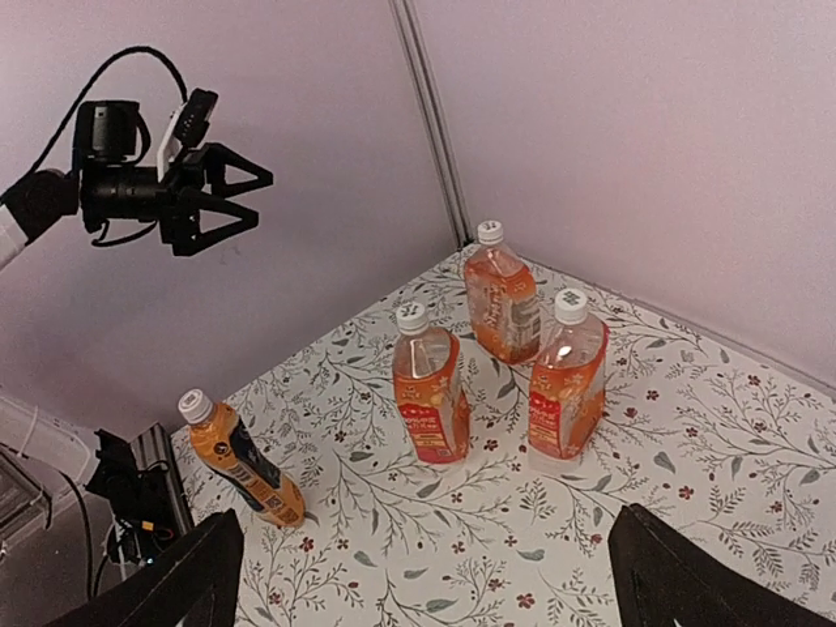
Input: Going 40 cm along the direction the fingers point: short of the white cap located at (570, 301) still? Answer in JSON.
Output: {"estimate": false}
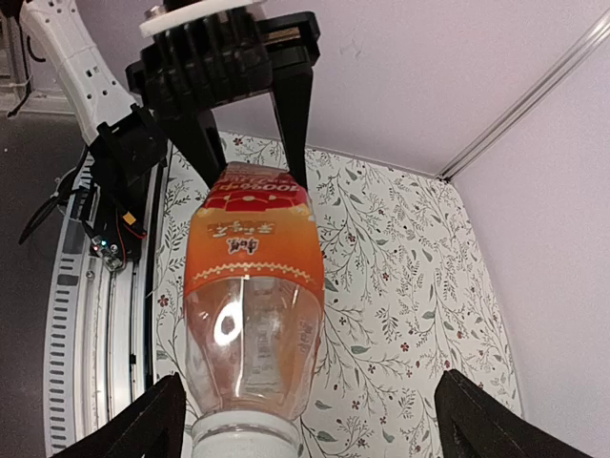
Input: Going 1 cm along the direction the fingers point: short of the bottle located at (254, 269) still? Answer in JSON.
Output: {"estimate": true}
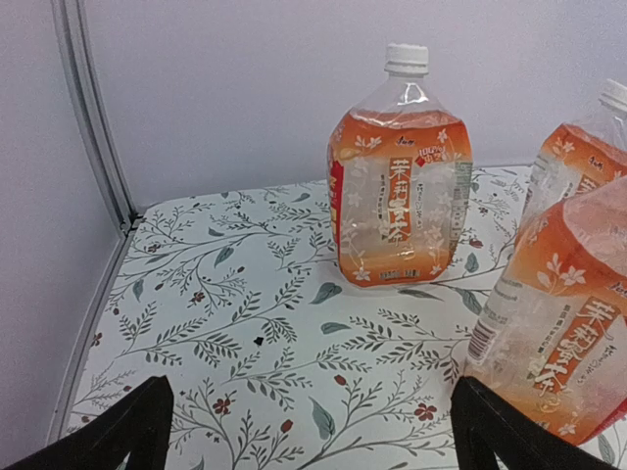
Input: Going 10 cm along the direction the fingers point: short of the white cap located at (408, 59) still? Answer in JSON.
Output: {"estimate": true}
